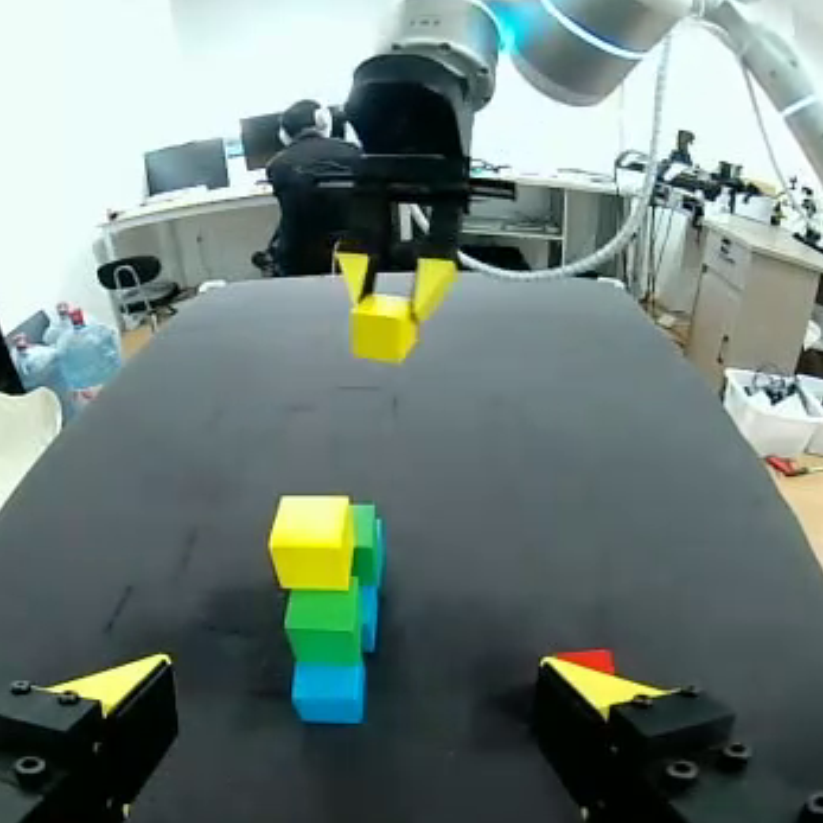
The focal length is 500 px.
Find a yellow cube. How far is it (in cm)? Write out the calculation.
Position in the image: (311, 541)
Endpoints: (310, 496), (310, 589)
Span in pixels = 589 - 496 = 93 px
Real span: about 4.1 cm
Depth = focal length * real span / span in pixels = 500 * 4.1 / 93 = 22.0 cm
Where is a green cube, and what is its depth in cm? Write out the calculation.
Position in the image: (321, 624)
Endpoints: (285, 628), (359, 624)
Span in pixels = sqrt((359 - 285)^2 + (628 - 624)^2) = 74 px
Real span: about 3.1 cm
Depth = focal length * real span / span in pixels = 500 * 3.1 / 74 = 20.9 cm
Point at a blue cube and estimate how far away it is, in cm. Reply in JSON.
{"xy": [326, 691], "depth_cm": 21.0}
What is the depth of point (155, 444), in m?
0.43
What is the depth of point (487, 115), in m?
2.16
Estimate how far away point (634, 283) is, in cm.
228.9
